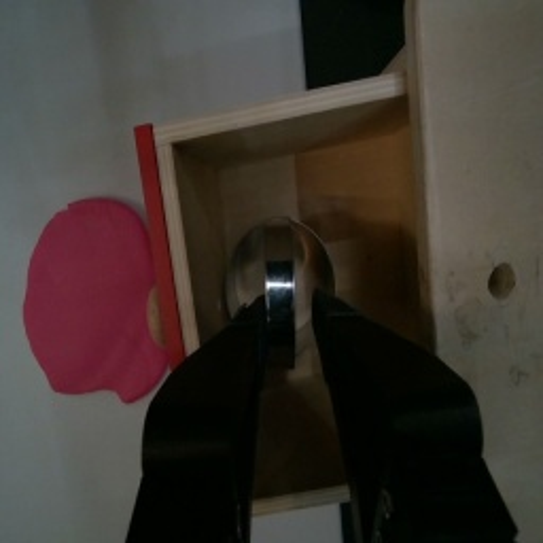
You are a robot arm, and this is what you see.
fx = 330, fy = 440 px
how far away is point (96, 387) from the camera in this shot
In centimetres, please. 19.9 cm
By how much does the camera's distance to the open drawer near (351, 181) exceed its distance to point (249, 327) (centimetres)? 7.7 cm
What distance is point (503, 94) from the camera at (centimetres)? 9.4 cm
